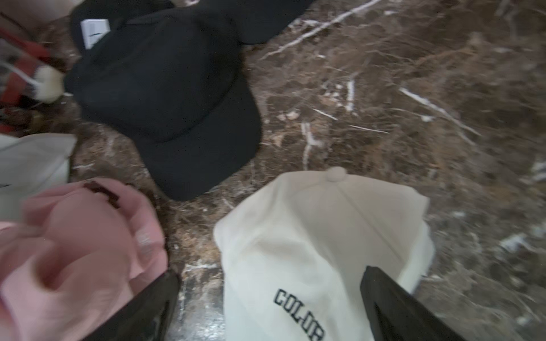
From the look of it, the spot at pixel (x=459, y=60) is 20.8 cm from the camera.
The camera is separated from the spot at pixel (x=464, y=125) by 19.3 cm.
Seen from the camera, the spot at pixel (x=412, y=53) lies at a depth of 22.2 cm.
A string stretched from the spot at pixel (x=51, y=36) to the spot at pixel (x=323, y=295) would measure 71.4 cm.
The camera sees the spot at pixel (x=242, y=250) at a depth of 19.6 cm.
The distance between the lens and the spot at pixel (x=323, y=295) is 15.2 cm.
From the viewpoint of this photo, the spot at pixel (x=51, y=36) is 43.1 cm away.
